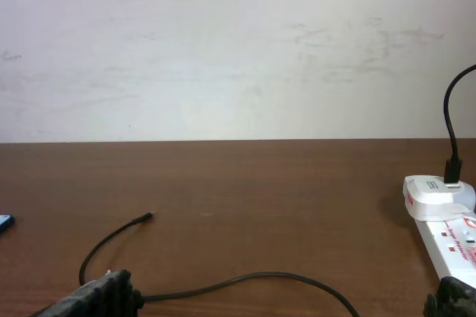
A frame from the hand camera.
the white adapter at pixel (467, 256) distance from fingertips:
27 centimeters.
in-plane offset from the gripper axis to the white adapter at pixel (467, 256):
17 centimeters to the right, 13 centimeters down.
